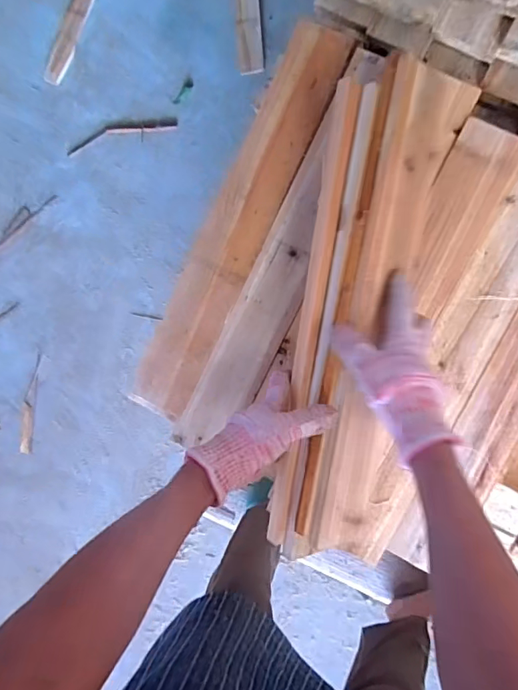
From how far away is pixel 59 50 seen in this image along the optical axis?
1.518m

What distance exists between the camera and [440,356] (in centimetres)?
52.5

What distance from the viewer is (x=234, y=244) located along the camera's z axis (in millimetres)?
554

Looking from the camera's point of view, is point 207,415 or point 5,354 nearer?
point 207,415

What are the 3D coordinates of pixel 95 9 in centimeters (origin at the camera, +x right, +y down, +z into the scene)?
(-52.4, -107.9, 148.8)

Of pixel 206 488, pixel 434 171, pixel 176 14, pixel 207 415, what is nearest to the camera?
pixel 206 488

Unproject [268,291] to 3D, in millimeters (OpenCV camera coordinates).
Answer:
(11, -63, 546)

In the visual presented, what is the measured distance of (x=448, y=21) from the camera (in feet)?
1.572

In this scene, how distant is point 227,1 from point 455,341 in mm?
1433

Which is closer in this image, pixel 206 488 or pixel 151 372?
pixel 206 488

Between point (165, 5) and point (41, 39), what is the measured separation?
425 mm

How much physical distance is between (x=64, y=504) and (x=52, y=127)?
131.8cm

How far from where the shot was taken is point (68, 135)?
154.4 centimetres

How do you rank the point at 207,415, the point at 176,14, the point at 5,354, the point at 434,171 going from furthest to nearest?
1. the point at 5,354
2. the point at 176,14
3. the point at 207,415
4. the point at 434,171

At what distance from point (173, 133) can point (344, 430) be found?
136.3 cm

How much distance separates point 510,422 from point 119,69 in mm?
1574

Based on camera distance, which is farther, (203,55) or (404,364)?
(203,55)

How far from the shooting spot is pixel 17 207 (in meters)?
1.580

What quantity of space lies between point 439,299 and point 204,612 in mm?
481

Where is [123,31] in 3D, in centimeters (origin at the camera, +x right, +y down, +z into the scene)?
(-43.4, -100.2, 148.2)

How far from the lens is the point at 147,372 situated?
569mm

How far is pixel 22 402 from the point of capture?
1627 millimetres

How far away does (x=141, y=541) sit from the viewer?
1.182 feet
